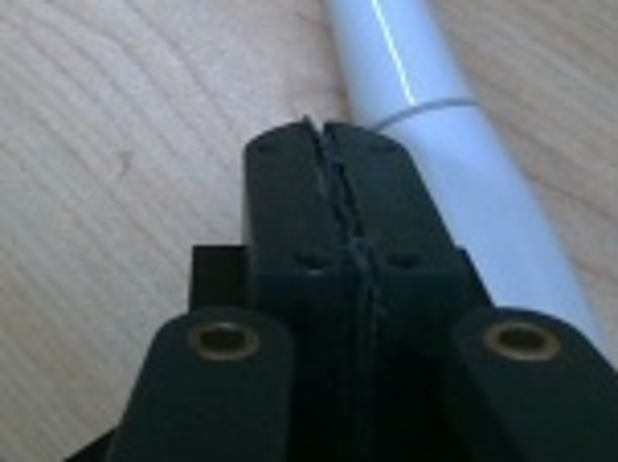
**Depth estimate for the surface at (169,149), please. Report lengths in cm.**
12.7 centimeters

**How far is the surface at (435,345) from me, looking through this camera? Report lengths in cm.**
7.9 centimeters

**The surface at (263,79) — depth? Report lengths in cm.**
12.9 centimeters

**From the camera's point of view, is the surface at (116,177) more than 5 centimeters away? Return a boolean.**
True

